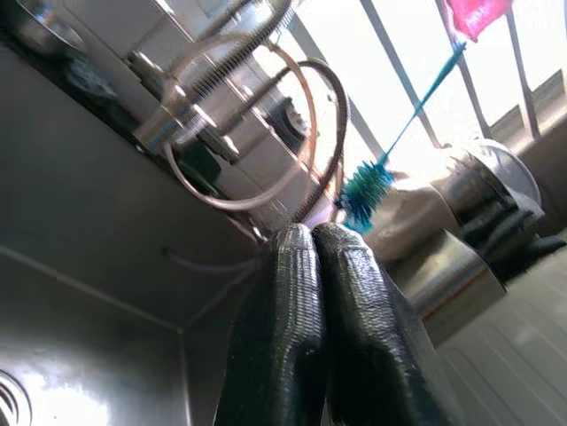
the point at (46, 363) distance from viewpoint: 15.9 in
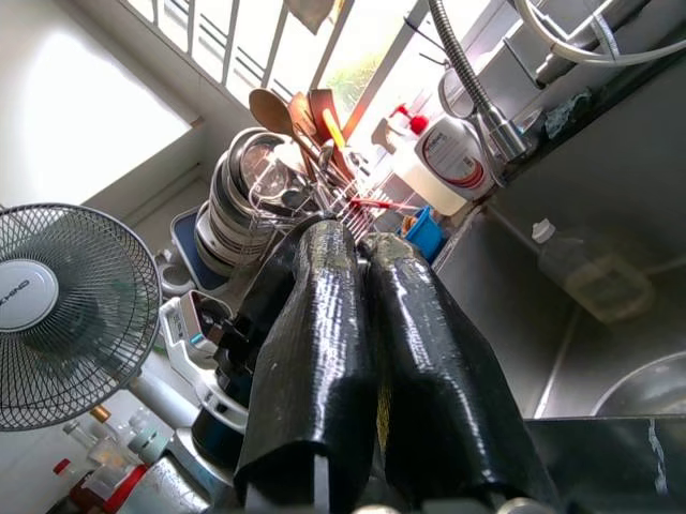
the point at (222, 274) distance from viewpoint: 44.4 in
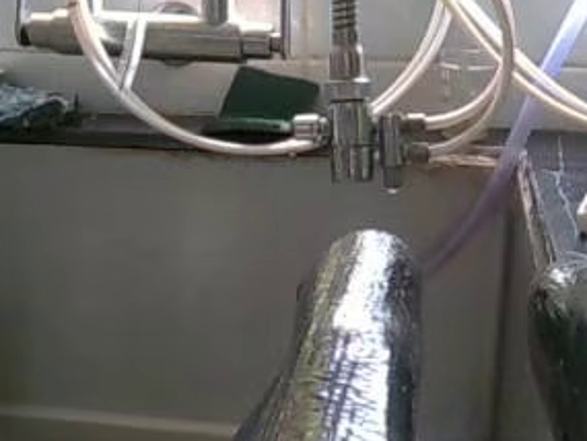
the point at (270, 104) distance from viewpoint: 23.5 in
